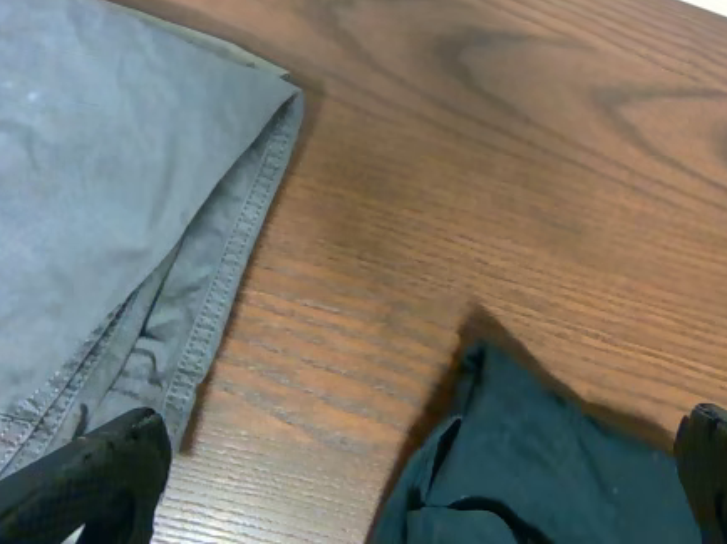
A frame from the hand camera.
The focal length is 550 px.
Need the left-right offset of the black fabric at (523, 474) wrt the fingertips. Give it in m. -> Right: 0.055 metres
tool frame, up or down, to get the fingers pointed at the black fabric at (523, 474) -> Down
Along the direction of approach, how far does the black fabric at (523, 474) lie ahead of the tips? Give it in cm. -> Around 14.2 centimetres
